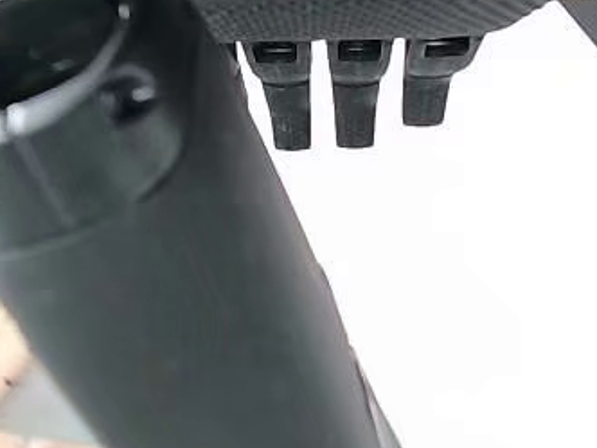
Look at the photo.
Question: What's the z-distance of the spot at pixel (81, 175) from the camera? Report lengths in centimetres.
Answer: 5.3 centimetres

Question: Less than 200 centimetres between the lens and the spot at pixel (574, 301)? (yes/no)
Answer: yes

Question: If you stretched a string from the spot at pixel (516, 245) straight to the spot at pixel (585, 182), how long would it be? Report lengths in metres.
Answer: 0.111 metres

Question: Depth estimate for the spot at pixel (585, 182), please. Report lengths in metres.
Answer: 0.659 metres

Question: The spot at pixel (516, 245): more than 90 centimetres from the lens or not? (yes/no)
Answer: no

